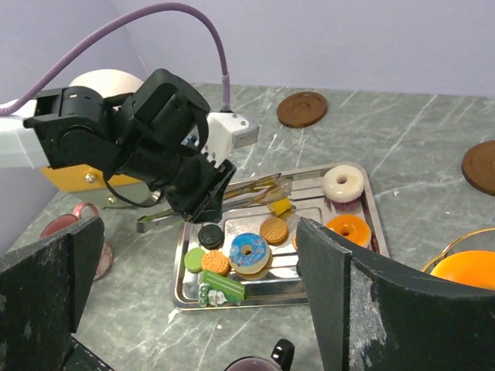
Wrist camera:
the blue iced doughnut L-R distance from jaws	Right 0.07 metres
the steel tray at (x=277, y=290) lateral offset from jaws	Right 0.11 metres
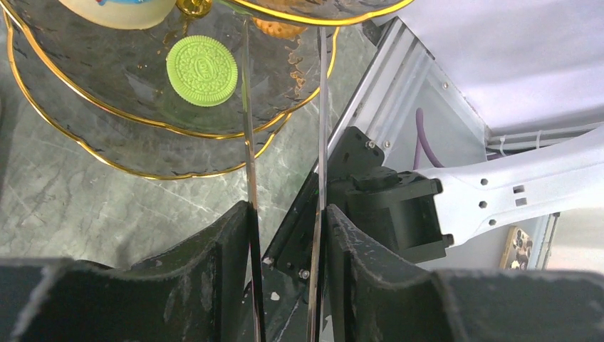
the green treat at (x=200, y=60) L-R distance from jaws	Left 0.06 metres
